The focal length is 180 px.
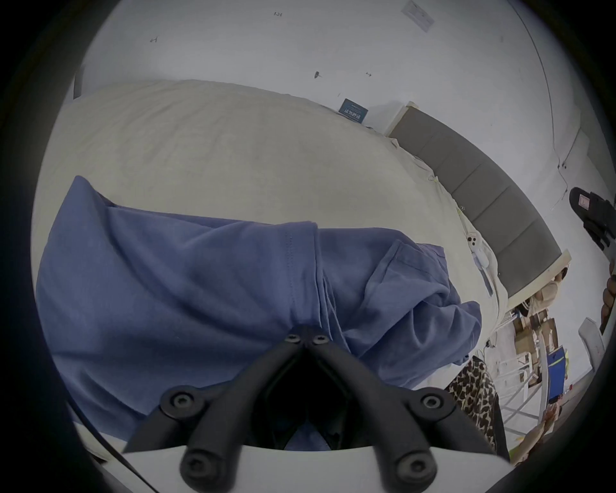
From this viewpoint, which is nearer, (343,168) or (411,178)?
(343,168)

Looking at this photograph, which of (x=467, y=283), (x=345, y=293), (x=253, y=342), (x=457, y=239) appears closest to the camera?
(x=253, y=342)

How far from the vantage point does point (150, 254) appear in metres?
0.097

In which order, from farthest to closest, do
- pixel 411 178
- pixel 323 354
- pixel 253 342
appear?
pixel 411 178, pixel 253 342, pixel 323 354

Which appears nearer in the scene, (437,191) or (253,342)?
(253,342)

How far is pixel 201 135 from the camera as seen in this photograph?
20.4 centimetres

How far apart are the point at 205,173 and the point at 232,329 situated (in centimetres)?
16.0

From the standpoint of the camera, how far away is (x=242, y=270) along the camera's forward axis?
0.378ft

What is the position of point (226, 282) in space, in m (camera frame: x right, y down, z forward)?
(-0.054, 0.024, 0.111)

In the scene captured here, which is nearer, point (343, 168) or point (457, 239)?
point (343, 168)

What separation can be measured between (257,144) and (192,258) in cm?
21.1

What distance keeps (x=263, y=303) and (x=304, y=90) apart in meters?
1.125

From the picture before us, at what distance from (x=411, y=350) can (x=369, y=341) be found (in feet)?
0.142

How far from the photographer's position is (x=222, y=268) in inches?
4.42

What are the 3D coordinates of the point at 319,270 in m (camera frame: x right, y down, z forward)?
(0.007, 0.016, 0.124)

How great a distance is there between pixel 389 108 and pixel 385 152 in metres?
0.729

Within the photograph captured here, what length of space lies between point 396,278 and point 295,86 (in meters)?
1.098

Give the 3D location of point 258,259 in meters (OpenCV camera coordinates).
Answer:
(-0.033, 0.009, 0.119)

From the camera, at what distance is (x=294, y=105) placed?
0.531 m

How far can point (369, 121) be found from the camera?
0.973 m

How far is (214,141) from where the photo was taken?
0.675ft

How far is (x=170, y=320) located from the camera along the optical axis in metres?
0.091

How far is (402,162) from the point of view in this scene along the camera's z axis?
1.899 ft
